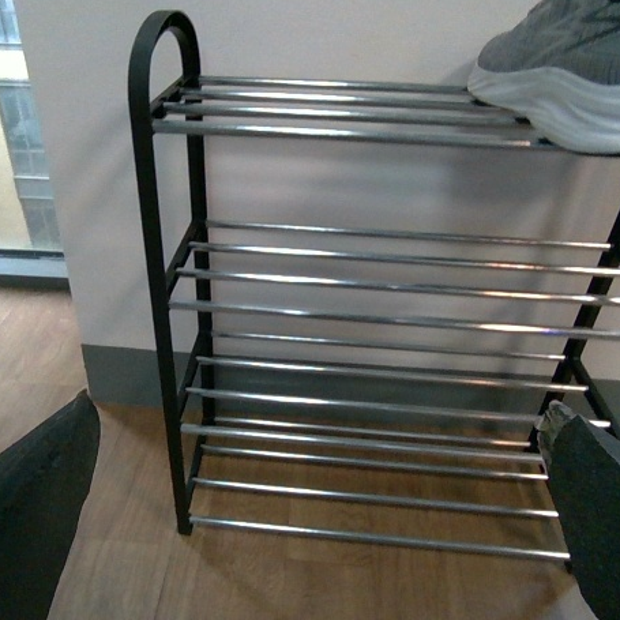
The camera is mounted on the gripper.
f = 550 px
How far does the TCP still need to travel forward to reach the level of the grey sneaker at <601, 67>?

25.7 cm along the approach axis.

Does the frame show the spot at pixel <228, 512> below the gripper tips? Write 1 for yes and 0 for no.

1.

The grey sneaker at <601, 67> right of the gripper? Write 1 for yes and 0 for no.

1

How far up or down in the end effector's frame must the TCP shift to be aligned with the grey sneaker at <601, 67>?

Shift 3.1 cm up.

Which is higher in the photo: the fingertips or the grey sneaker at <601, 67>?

The grey sneaker at <601, 67> is higher in the photo.

